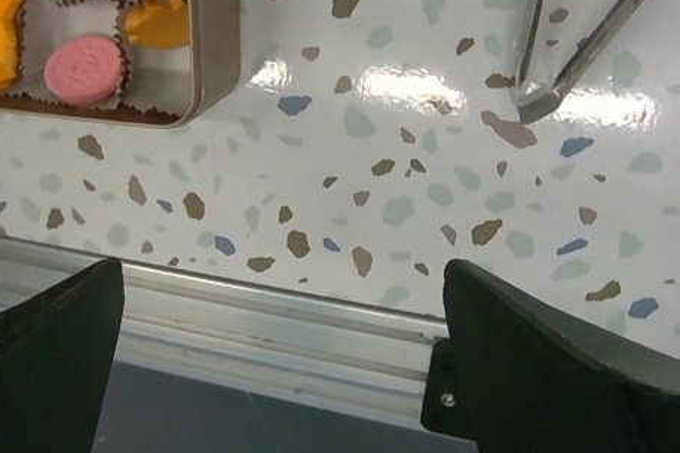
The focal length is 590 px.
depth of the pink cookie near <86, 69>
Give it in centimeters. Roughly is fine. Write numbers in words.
Thirty-two centimetres
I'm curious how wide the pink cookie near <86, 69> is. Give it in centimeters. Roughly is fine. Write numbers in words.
Four centimetres
